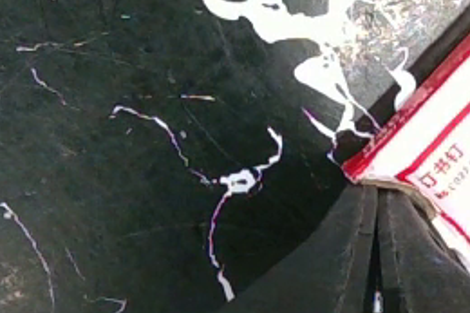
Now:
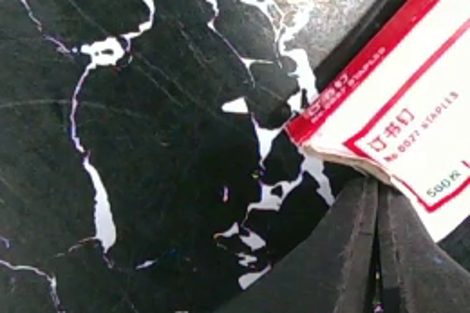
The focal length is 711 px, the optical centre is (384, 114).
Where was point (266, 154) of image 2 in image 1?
hidden
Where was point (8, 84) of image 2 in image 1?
[158, 211]
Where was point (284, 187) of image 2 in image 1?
hidden
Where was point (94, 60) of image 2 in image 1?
[230, 189]
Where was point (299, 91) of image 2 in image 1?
hidden
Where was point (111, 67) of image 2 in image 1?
[244, 195]
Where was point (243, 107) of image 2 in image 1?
hidden
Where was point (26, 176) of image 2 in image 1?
[169, 288]
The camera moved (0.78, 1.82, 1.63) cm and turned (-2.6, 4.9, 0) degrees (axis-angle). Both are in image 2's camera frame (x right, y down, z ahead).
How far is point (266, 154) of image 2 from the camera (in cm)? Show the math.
Match in image 1: hidden, so can't triangulate
Depth ~ 14.1 cm
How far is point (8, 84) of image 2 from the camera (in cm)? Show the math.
Match in image 1: (158, 211)
Lens distortion: small
Without the rotation = (158, 211) rotated by (2.6, -4.9, 0) degrees = (90, 181)
Disparity in y = 181 - 84 = 97 px
Pixels from centre = 181 - 114 = 67 px
Depth = (focal length * move down - pixels from centre * move ahead) / disparity = (711 * 1.82 - 67 * 1.63) / 97 = (1294.02 - 109.21) / 97 = 1184.81 / 97 = 12.2 cm
